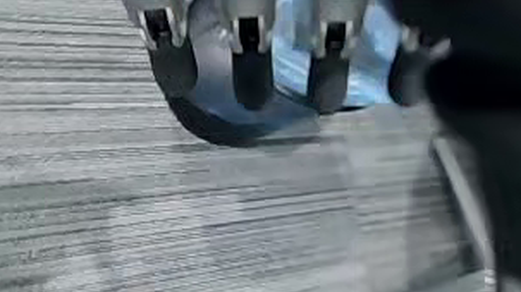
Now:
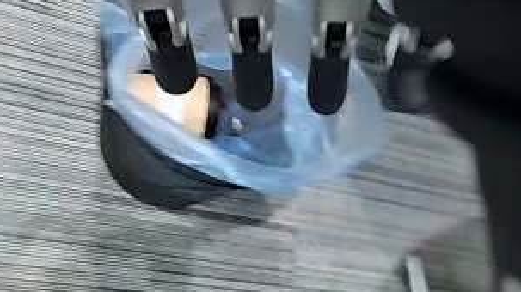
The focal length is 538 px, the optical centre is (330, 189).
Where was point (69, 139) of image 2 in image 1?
[141, 102]
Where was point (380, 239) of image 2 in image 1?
[412, 130]
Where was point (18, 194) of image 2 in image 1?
[115, 162]
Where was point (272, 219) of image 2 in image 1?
[323, 132]
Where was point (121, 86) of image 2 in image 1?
hidden
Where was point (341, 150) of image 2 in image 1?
hidden
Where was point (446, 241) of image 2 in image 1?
hidden
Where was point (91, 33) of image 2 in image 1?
out of view
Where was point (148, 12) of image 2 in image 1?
on the gripper
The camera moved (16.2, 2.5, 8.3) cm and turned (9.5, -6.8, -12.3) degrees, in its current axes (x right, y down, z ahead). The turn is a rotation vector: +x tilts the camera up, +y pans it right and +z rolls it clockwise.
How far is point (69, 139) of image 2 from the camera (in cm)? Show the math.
Same point in image 1: (141, 102)
Lens distortion: small
With the camera's turn undone = (141, 102) rotated by (-9.5, 6.8, 12.3) degrees = (225, 163)
Parallax in x = 225 - 69 = 156 px
Pixels from centre = 225 - 330 = -105 px
Depth = (focal length × move right - pixels from centre × move ahead) / parallax = (538 × 16.2 - (-105) × 8.3) / 156 = (8715.6 - (-871.5)) / 156 = 9587.1 / 156 = 61.5 cm
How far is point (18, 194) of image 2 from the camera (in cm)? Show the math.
Same point in image 1: (115, 162)
Lens distortion: small
With the camera's turn undone = (115, 162) rotated by (-9.5, 6.8, 12.3) degrees = (187, 213)
Parallax in x = 187 - 18 = 169 px
Pixels from centre = 187 - 330 = -143 px
Depth = (focal length × move right - pixels from centre × move ahead) / parallax = (538 × 16.2 - (-143) × 8.3) / 169 = (8715.6 - (-1186.9)) / 169 = 9902.5 / 169 = 58.6 cm
